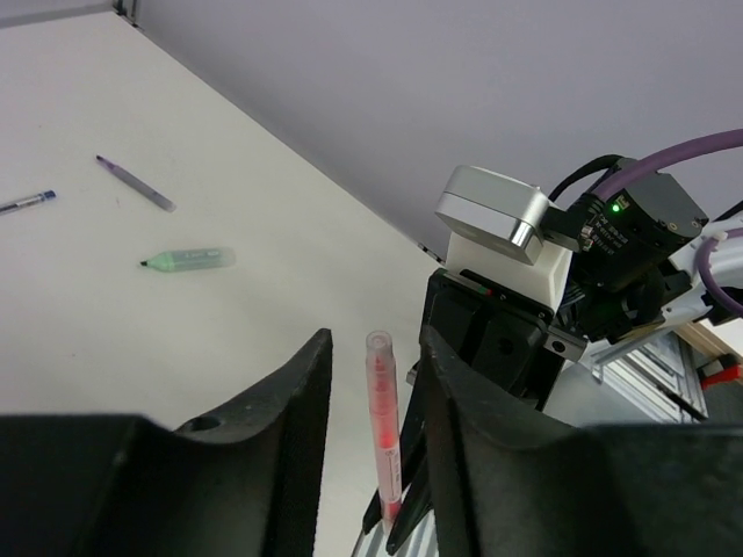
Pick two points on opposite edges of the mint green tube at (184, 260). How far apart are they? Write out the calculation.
Actual size ~ 10.5 cm
Opposite edges: (140, 263), (234, 257)
Size in the image = sqrt((234 - 140)**2 + (263 - 257)**2) = 94 px
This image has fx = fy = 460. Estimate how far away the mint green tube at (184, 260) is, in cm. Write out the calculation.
Depth = focal length * actual size / size in the image = 460 * 10.5 / 94 = 51.4 cm
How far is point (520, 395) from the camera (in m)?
0.226
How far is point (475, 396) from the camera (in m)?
0.088
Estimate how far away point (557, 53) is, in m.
0.583
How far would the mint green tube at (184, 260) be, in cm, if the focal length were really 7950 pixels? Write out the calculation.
Depth = focal length * actual size / size in the image = 7950 * 10.5 / 94 = 888.0 cm
